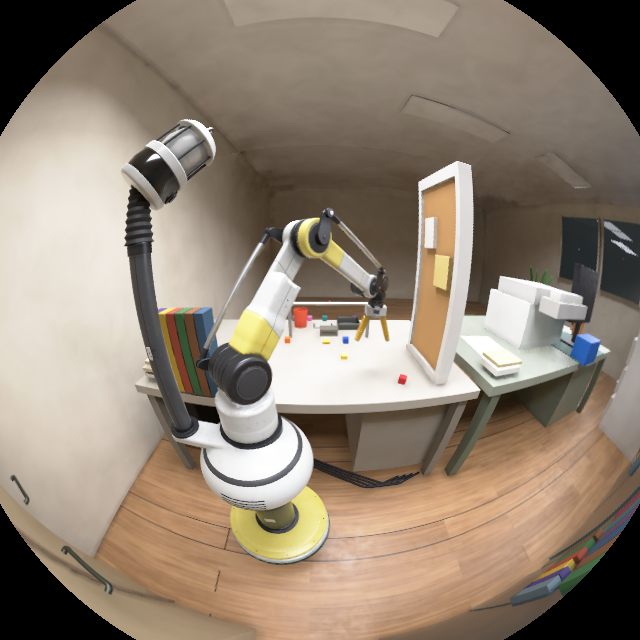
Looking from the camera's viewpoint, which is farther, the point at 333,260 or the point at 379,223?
the point at 379,223

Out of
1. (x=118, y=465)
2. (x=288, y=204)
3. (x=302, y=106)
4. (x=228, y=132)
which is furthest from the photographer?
(x=288, y=204)

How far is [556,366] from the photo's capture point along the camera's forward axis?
828 millimetres

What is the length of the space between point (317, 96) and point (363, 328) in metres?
2.315

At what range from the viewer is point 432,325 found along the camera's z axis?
3.200 ft

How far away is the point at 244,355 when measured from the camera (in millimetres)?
445

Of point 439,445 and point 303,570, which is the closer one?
point 303,570

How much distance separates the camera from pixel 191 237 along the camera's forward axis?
1.841 metres

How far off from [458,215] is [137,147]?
6.457 feet

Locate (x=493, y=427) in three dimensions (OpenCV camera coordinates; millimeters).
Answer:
(1519, 941, 1367)

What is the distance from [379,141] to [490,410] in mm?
3383

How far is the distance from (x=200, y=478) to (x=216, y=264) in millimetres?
2289

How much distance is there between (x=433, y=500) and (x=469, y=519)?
0.934 ft

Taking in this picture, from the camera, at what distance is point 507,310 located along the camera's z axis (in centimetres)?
122.8

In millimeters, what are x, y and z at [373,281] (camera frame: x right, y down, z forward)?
(193, -139, 780)

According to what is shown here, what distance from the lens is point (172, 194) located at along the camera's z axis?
0.337m

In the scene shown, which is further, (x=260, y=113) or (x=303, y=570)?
(x=260, y=113)

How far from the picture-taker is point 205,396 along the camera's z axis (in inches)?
32.38

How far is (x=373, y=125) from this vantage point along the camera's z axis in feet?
6.391

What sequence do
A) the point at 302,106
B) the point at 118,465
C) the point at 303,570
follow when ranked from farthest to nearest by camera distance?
the point at 302,106, the point at 118,465, the point at 303,570

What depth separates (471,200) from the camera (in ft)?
2.084

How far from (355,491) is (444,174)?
172.6 cm

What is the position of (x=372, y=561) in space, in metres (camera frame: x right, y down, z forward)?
(0.260, 1.196, 0.606)
